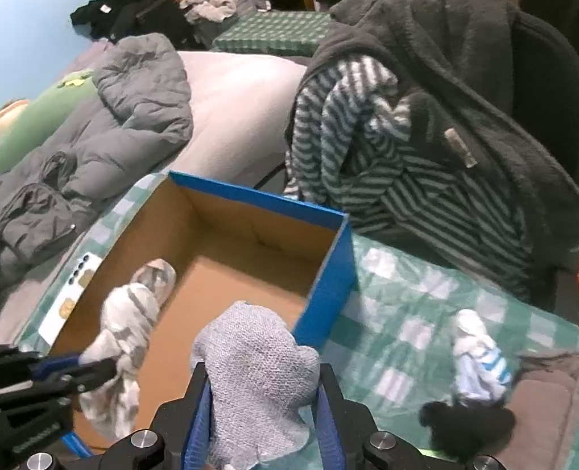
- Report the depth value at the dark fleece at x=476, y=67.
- 402 mm
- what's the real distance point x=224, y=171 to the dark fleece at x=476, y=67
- 745 mm
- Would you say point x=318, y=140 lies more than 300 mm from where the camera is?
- yes
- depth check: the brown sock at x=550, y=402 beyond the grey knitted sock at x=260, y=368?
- yes
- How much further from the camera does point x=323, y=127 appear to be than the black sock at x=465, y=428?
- 275 mm
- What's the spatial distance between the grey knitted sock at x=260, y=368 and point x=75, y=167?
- 1130 mm
